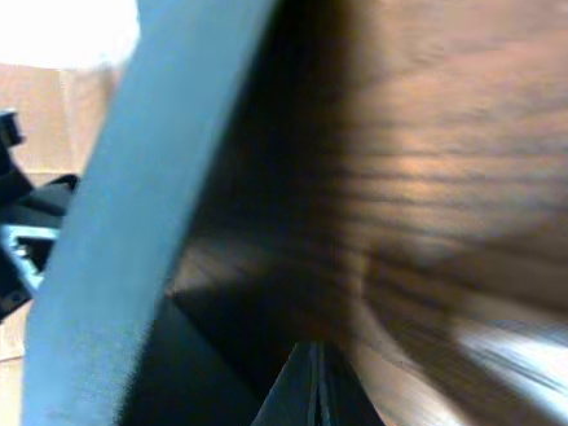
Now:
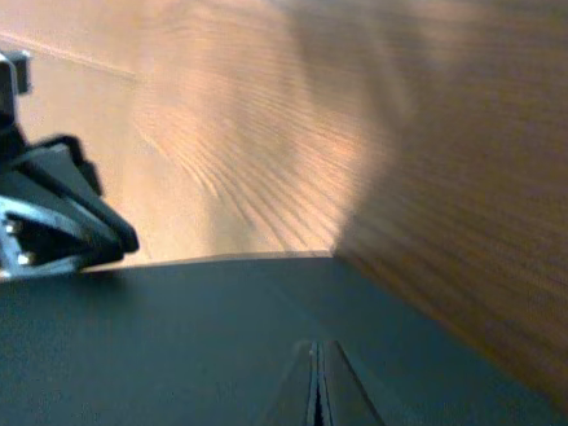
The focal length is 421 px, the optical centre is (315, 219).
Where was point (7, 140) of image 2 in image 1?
moved
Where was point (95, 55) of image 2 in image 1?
[33, 162]
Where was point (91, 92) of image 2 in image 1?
hidden
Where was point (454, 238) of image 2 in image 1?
[215, 231]
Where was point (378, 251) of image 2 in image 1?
[188, 273]
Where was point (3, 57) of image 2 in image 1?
moved
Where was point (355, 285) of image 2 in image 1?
[173, 320]
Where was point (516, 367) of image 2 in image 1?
hidden
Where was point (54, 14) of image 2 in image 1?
out of view
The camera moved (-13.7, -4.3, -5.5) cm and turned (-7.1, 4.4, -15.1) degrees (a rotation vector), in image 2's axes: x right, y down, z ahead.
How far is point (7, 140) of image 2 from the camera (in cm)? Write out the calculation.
Match in image 1: it moved, so can't triangulate
Depth: about 22.9 cm
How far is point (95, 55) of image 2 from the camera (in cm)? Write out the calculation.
Match in image 1: (33, 162)
Lens distortion: small
With the camera's turn undone = (33, 162) rotated by (7.1, -4.4, 15.1) degrees = (7, 20)
Shift in x = 7 - 95 = -88 px
Pixels from centre = 7 - 315 = -308 px
Depth = (focal length * move right - pixels from centre * move ahead) / shift = (421 * (-13.7) - (-308) * (-5.5)) / (-88) = (-5767.7 - 1694) / (-88) = -7461.7 / (-88) = 84.8 cm
